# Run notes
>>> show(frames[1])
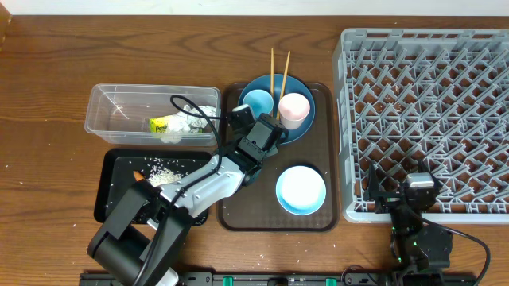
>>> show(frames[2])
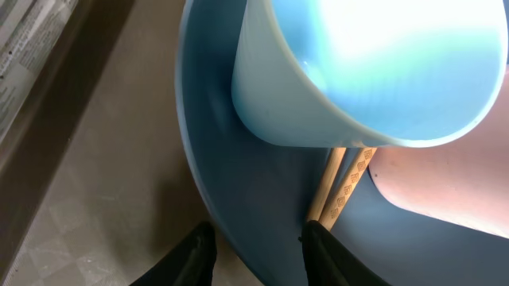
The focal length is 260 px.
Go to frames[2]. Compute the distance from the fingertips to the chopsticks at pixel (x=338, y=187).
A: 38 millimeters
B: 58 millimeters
B
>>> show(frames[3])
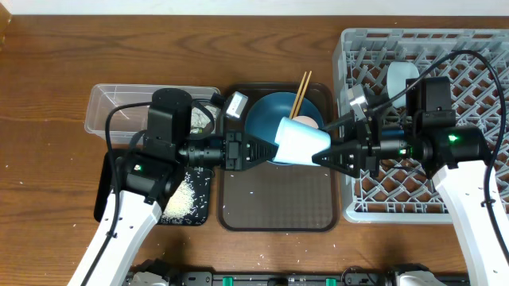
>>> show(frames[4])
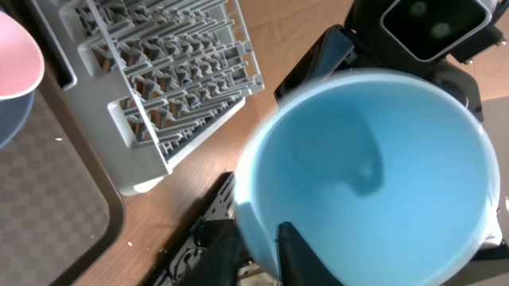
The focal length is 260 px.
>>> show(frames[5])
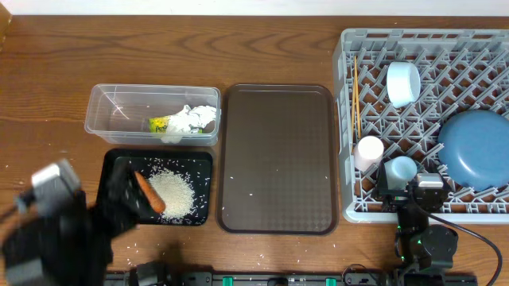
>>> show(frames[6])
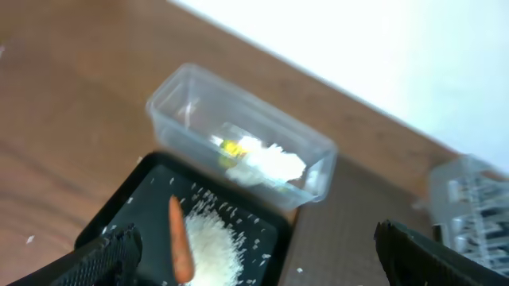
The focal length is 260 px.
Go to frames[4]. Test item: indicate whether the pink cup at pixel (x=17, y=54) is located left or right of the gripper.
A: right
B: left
B
